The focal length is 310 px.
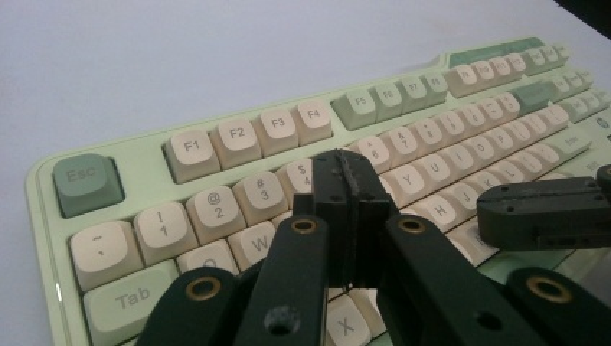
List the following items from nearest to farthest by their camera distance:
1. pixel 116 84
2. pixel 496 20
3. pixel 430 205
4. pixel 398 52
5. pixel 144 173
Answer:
pixel 144 173
pixel 430 205
pixel 116 84
pixel 398 52
pixel 496 20

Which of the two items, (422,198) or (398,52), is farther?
(398,52)

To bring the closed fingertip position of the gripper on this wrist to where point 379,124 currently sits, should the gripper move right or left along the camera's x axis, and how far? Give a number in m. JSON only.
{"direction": "right", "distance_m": 0.029}

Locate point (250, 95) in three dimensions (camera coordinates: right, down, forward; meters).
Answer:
(-0.035, -0.049, 0.198)

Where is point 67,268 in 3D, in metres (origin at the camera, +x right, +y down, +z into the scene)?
(-0.076, 0.030, 0.099)

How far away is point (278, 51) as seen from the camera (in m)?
0.229

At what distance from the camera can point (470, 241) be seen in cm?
13.6

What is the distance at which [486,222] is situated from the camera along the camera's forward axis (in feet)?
0.441

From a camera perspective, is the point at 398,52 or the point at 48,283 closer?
the point at 48,283

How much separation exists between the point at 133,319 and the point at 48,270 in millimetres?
33

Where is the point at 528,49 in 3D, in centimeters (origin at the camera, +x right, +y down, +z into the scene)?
(18.0, -10.0, 25.1)

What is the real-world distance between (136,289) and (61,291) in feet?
0.076

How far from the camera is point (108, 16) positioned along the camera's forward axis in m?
0.209

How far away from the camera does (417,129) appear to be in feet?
0.524

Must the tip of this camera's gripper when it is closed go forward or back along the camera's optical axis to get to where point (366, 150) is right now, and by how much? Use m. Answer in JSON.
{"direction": "forward", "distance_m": 0.033}

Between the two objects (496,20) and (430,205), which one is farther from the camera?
(496,20)

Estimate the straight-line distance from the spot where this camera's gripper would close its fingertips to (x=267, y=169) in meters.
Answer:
0.035

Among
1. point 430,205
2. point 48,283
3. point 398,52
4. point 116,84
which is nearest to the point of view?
point 48,283

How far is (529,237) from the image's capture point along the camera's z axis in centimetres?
12.7

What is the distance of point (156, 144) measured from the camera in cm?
12.7

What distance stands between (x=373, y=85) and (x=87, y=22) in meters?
0.188

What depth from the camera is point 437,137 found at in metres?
0.162

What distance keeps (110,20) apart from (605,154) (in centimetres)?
33.2

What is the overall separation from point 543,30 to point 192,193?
43.7 centimetres

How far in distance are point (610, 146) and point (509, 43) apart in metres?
0.102

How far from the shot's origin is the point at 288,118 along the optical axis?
0.139 metres

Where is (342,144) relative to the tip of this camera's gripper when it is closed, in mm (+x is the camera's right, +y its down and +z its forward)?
(8, -16, 41)
